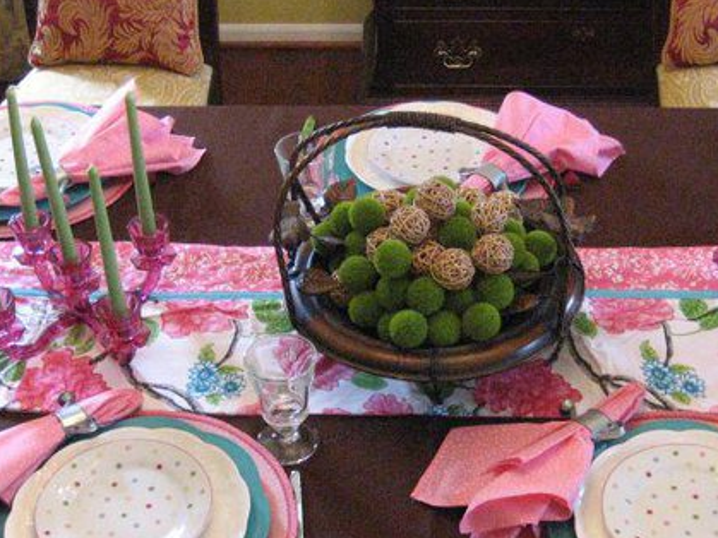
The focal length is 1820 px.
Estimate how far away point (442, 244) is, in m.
2.249
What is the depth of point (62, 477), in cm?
218.9
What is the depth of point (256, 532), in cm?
213.9
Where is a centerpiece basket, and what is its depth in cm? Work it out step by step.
Location: (427, 358)
Edges: (276, 215), (571, 317)
Apparent size = √((571 − 276)² + (317 − 215)²) = 312 px
Real size ≈ 39.1 cm
Distance from the camera = focal length × real size ÷ apparent size = 1820 × 39.1 ÷ 312 = 228.1 cm
